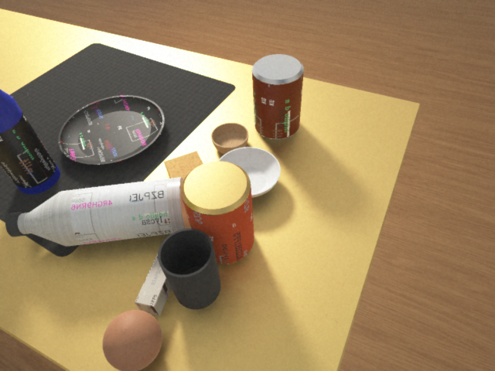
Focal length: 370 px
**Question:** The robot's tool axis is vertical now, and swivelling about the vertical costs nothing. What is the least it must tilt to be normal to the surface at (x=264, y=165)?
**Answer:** 38°

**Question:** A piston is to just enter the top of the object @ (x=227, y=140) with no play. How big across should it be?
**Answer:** 5.5 cm

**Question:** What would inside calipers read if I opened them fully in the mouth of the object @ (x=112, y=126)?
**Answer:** 16.3 cm

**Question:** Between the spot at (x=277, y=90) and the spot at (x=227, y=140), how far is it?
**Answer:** 12.0 cm

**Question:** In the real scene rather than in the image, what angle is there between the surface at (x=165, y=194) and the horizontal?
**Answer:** 14°

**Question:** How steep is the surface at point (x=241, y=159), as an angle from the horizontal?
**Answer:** 43°

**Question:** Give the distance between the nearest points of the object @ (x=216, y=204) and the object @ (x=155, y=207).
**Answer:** 0.9 cm

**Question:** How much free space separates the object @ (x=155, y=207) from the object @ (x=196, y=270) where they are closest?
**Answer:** 3.6 cm

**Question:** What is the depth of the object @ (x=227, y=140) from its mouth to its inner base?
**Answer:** 1.6 cm

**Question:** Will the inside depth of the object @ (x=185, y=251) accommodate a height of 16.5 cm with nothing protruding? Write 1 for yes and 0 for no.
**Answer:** 0

